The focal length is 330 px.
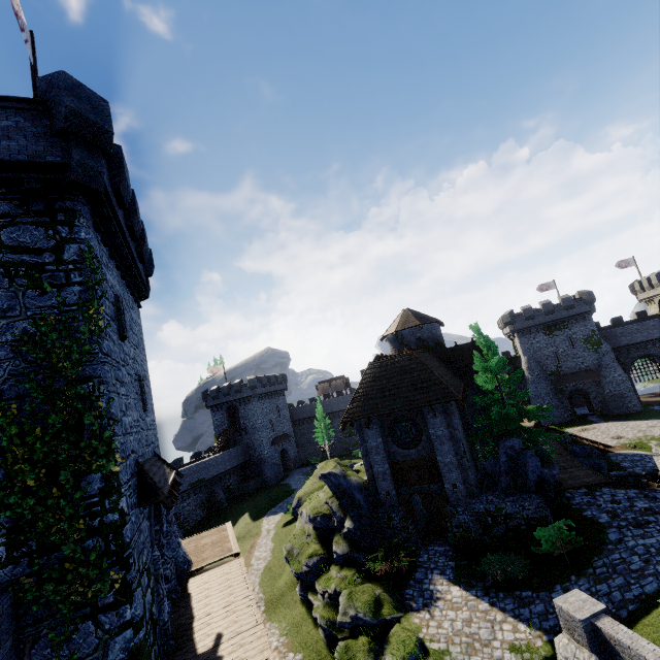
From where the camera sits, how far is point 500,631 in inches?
486

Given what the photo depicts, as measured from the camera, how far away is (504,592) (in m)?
13.7

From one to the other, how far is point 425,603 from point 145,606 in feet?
38.2

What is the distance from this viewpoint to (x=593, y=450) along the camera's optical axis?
24203 millimetres

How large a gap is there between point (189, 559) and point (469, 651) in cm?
1233

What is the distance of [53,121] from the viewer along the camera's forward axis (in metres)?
9.33

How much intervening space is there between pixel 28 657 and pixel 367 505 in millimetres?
15576

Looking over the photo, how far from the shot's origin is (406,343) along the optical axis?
3166 cm

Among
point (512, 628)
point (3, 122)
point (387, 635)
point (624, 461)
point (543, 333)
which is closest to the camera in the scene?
point (3, 122)

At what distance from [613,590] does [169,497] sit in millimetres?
15655

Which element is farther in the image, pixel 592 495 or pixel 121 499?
pixel 592 495

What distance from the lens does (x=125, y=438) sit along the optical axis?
9805mm

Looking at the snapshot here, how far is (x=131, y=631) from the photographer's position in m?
7.82

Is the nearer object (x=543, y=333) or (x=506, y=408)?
(x=506, y=408)

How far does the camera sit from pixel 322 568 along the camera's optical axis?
60.6 feet

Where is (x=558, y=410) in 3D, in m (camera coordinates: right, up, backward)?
(32.45, -11.50, -46.88)

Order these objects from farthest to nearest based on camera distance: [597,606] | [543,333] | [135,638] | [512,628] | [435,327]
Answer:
[543,333] > [435,327] > [512,628] > [597,606] > [135,638]

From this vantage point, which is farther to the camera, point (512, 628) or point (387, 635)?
point (387, 635)

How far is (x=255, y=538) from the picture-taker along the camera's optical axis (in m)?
32.7

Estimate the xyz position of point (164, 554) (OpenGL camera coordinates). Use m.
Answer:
(-6.74, -9.14, -13.45)

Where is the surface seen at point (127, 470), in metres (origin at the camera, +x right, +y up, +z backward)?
(-5.78, -4.01, -9.41)

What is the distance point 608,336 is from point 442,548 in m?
47.5

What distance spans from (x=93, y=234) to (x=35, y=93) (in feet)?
18.8
